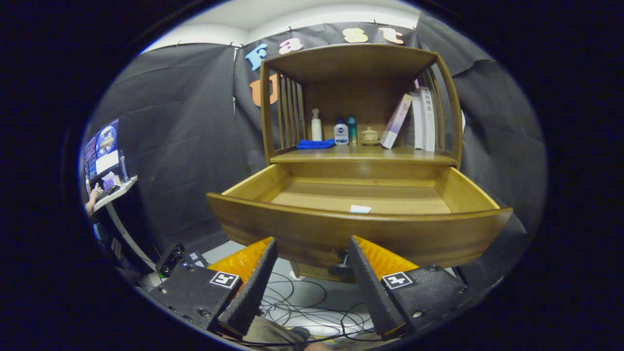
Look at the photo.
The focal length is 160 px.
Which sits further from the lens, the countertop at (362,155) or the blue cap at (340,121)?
blue cap
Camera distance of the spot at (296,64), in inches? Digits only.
16.3
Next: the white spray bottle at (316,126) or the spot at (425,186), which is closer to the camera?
spot at (425,186)
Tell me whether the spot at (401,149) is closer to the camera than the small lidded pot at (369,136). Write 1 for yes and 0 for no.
1
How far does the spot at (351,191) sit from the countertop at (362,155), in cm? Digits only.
13.1
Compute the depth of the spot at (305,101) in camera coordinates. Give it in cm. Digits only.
67.9
